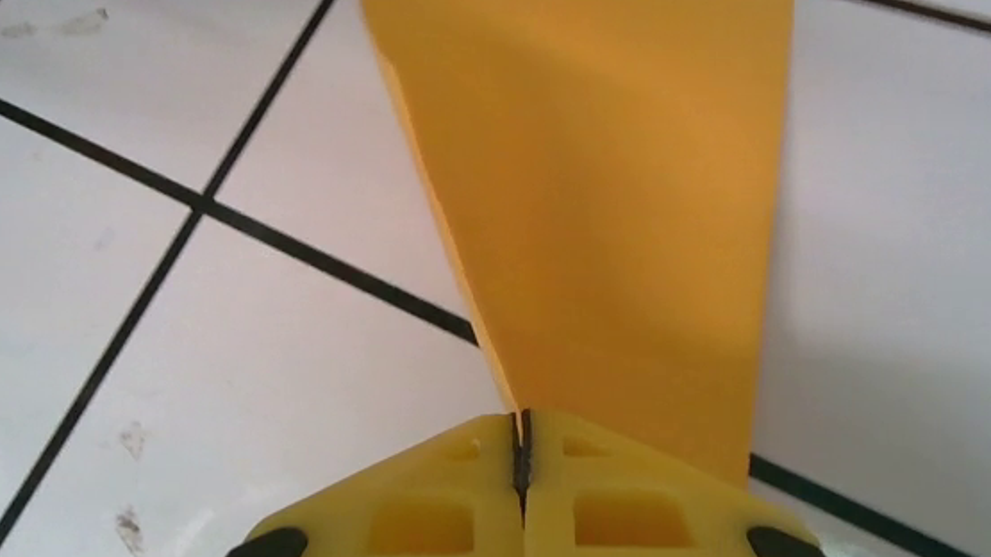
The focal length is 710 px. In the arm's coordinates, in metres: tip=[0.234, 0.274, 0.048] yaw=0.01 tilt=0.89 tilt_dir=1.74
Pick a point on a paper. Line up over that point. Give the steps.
Paper: pixel (616, 152)
Spot straight below the gripper: (565, 467)
Error right in the image: about 0.014 m
Error up in the image: about 0.060 m
Image right, in the arm's axes = (cos(yaw), sin(yaw)) = (cos(0.01), sin(0.01)) = (1.000, 0.010)
Image up, in the arm's axes = (-sin(yaw), cos(yaw)) = (-0.010, 1.000)
Move = error right * image right + error up * image up = 0.014 * (1.000, 0.010) + 0.060 * (-0.010, 1.000) = (0.013, 0.060) m
Goal = tip + move = (0.234, 0.274) + (0.013, 0.060) = (0.247, 0.334) m
Distance to move = sqrt(0.013^2 + 0.060^2) = 0.061 m
Already lined up (within 0.02 m)? 0.061 >= 0.02, so no
